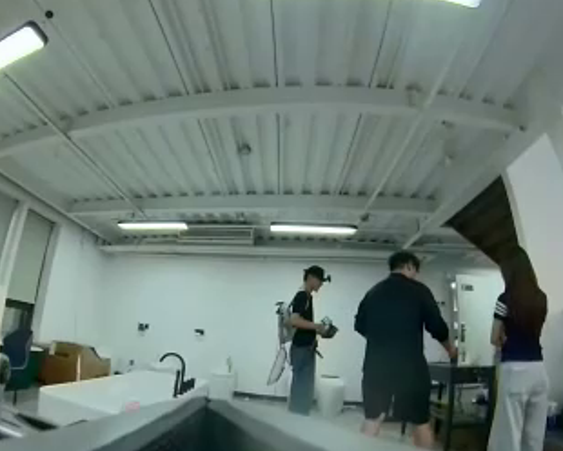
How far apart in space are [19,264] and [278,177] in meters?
3.861

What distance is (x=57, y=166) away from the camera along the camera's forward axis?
2.717 metres

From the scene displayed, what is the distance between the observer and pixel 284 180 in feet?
10.957

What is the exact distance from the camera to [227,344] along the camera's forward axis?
162.69 inches

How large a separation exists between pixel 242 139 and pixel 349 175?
4.264 ft

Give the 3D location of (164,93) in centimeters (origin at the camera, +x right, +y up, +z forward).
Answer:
(-90.6, 111.5, 205.7)

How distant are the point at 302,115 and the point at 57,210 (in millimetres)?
3926

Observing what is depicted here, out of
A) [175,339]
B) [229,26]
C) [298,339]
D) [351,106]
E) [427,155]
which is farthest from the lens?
[175,339]

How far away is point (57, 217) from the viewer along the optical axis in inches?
137.46

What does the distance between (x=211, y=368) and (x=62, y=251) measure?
316.2cm

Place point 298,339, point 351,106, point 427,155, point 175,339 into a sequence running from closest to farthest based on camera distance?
point 351,106 → point 298,339 → point 427,155 → point 175,339

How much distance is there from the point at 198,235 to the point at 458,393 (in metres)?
4.049

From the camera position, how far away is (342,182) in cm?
336.1

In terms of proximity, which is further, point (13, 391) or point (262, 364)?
point (262, 364)

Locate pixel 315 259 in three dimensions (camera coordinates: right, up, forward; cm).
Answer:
(57.7, -55.8, 469.9)

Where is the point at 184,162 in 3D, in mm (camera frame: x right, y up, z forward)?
(-1060, 729, 2954)

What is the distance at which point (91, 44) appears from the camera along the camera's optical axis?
1.520 metres

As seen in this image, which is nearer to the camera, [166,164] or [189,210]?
[166,164]

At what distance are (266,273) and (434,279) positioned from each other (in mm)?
2950

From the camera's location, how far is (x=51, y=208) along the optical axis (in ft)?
11.114

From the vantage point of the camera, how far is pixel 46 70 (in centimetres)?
158.0

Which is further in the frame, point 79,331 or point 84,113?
point 79,331

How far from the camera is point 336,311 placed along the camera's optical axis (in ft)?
14.649
